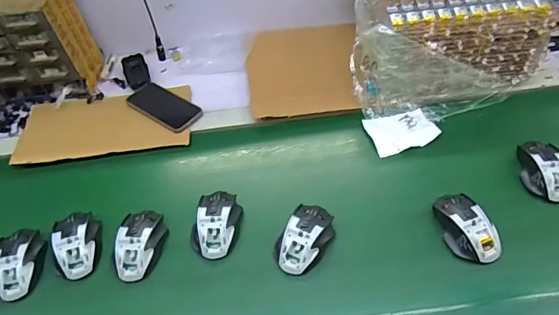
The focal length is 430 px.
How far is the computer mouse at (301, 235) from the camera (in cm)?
65.0
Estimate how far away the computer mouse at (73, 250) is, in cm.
68.2
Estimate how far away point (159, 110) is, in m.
0.87
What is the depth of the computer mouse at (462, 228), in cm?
64.8
